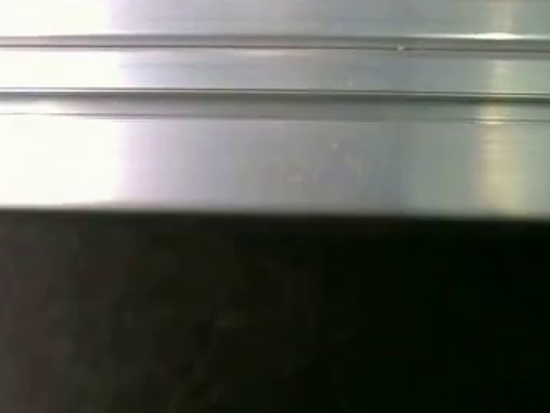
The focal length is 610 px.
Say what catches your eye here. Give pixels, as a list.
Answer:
- dark band (258, 334)

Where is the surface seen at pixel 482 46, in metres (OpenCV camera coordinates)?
(0.065, -0.050, 0.196)

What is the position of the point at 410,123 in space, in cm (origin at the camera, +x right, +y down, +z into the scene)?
(4.2, -2.6, 19.4)

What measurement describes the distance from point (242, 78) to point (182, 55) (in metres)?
0.021

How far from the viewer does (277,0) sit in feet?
0.657

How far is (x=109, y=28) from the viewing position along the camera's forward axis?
0.201 m

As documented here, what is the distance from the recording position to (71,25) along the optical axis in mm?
201

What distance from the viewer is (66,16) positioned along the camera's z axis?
0.657ft

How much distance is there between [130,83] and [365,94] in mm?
76

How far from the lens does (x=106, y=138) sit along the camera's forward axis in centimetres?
19.3

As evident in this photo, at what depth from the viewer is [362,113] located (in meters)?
0.195

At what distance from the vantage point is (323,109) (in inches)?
7.69

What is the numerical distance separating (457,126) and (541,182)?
0.031 m

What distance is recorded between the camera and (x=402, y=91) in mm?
196

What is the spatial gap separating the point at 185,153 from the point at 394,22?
0.079 metres
